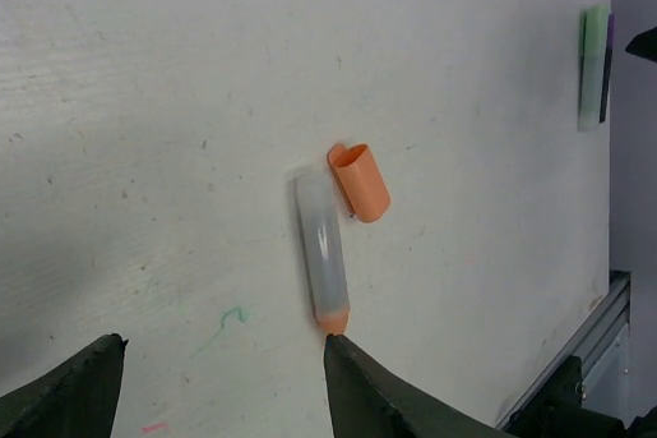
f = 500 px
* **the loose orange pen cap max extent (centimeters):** 5
